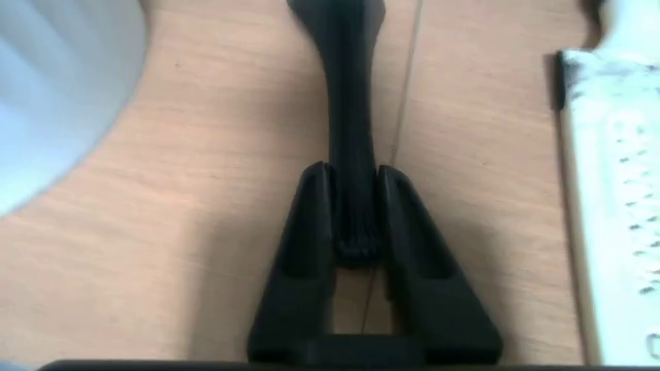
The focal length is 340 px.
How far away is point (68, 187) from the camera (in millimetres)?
150

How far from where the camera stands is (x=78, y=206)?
0.15 meters

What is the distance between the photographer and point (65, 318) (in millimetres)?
133

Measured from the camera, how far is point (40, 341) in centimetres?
13.1

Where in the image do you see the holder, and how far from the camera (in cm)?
[52, 82], 12.7 cm

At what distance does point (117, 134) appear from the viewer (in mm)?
157

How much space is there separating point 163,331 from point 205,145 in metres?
0.08

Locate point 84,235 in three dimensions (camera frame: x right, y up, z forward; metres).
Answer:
(-0.106, -0.022, 0.144)

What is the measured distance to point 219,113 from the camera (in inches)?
6.22

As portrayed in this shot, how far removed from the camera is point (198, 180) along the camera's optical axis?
14.9 cm

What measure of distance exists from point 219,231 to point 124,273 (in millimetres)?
42

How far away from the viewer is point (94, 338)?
13.0cm

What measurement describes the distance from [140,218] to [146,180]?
17 millimetres

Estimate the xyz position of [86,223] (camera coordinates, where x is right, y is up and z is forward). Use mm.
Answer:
(-106, -16, 145)

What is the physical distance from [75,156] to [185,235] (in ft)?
0.21
